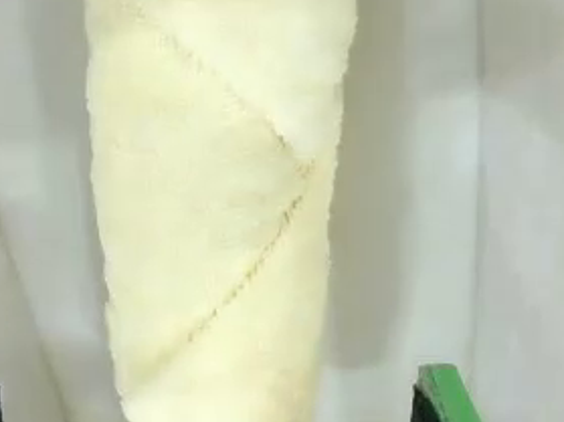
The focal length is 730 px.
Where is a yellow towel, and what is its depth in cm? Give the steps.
Location: (213, 124)
Opposite edges: (90, 131), (338, 154)
Apparent span = sqrt((338 - 90)^2 + (154 - 131)^2) = 249 px
True span ≈ 7.1 cm
Depth = focal length * true span / apparent span = 730 * 7.1 / 249 = 20.8 cm
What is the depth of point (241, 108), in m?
0.190
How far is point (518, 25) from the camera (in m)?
0.198
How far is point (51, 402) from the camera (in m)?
0.339
